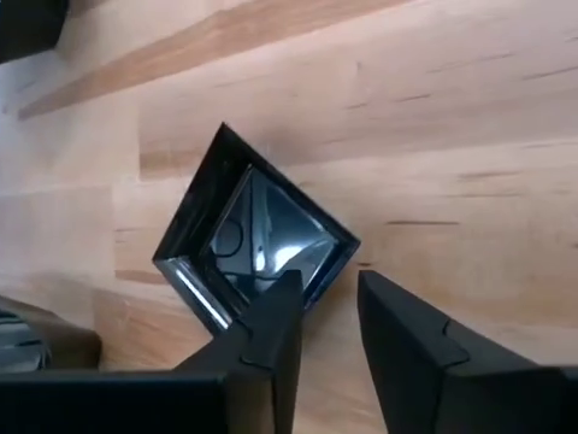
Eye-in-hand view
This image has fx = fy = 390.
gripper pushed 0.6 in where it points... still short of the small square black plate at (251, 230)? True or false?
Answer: true
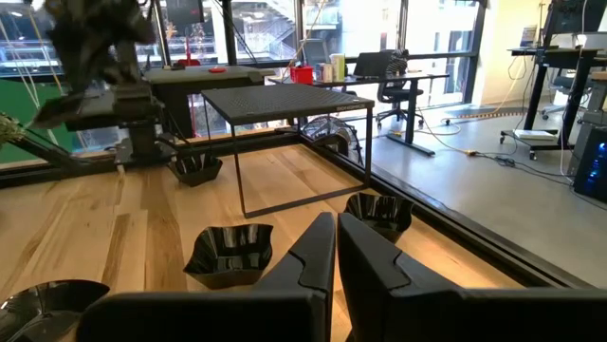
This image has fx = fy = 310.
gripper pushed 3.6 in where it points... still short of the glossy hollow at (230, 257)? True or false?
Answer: true
